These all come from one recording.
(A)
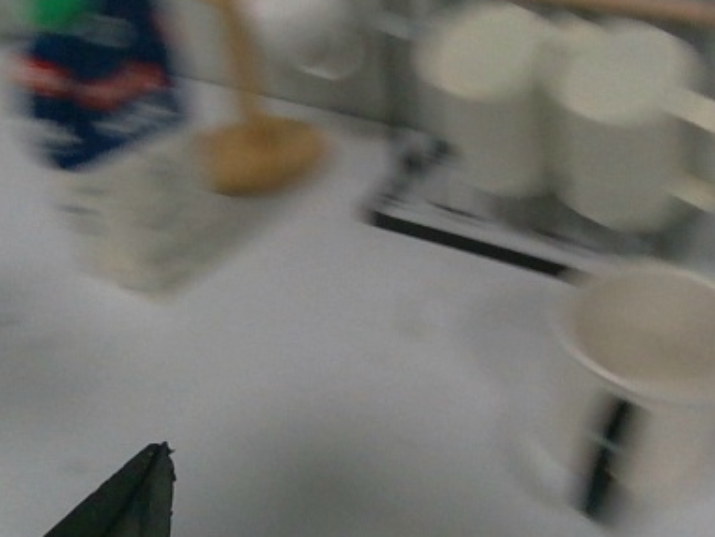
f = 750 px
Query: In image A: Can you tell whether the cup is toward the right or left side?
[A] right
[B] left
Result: A
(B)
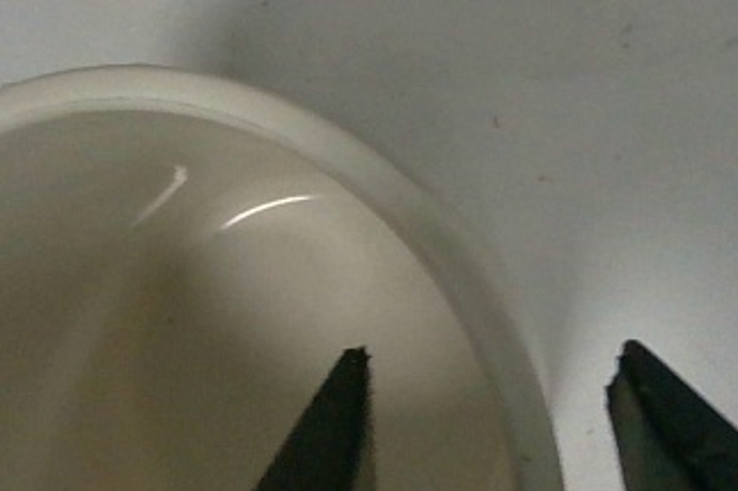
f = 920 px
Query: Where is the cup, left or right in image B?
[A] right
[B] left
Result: B
